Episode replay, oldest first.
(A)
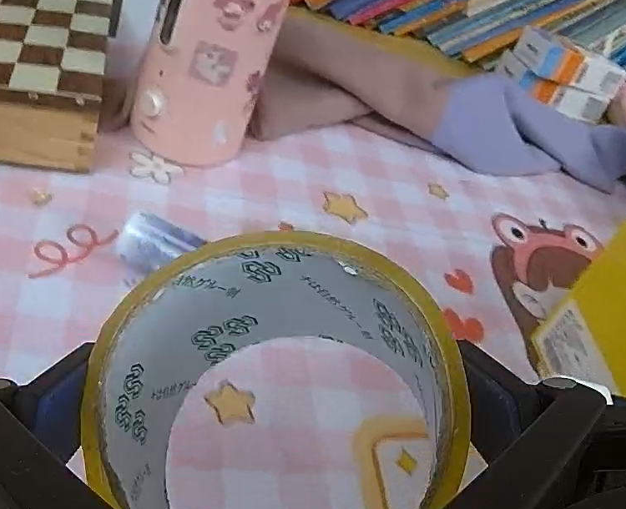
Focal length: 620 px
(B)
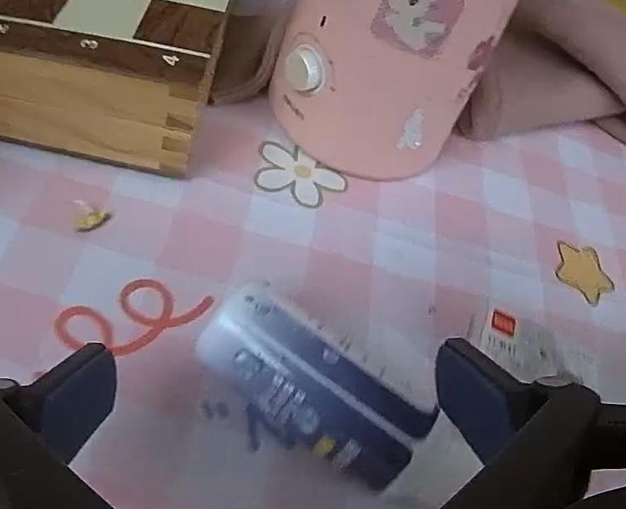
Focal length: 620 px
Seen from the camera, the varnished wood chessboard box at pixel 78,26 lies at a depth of 8.0 inches.
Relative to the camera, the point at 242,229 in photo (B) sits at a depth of 9.1 inches.
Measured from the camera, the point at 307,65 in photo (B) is 9.2 inches away.
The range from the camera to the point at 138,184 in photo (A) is 15.6 inches.
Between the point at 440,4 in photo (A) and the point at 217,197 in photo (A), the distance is 15.0 inches.
